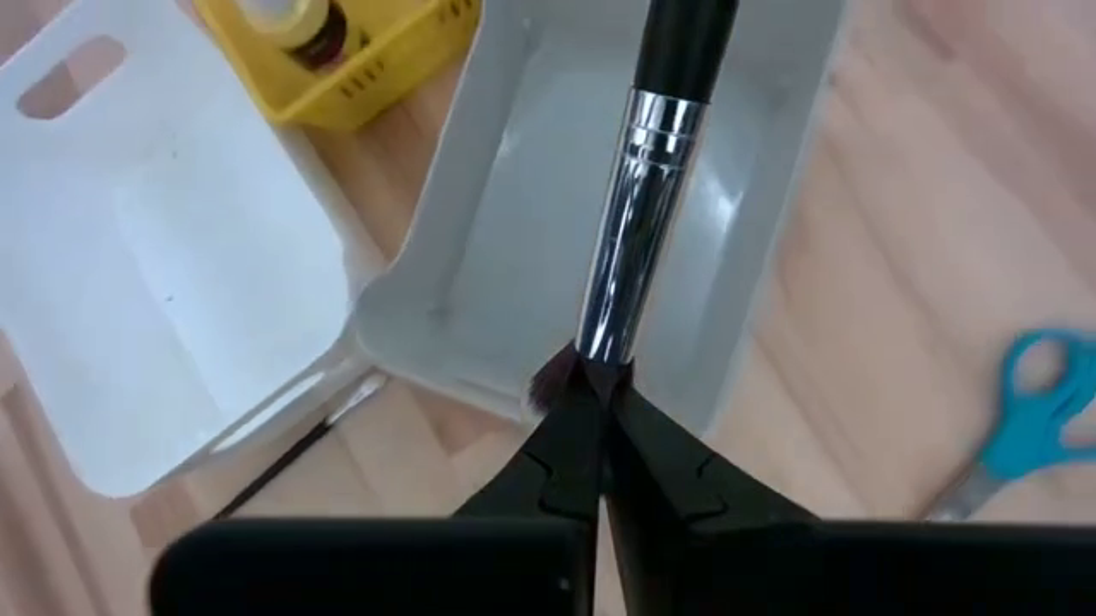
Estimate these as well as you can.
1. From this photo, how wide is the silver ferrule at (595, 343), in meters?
Close to 0.010 m.
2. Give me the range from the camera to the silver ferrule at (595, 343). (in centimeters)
I'd estimate 10.0 cm.
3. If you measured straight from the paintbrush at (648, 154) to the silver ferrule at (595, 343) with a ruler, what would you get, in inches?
Roughly 1.3 in.
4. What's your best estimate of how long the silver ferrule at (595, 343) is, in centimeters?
I'd guess 4.5 cm.
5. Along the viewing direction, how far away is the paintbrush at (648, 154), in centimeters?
Its depth is about 8.5 cm.
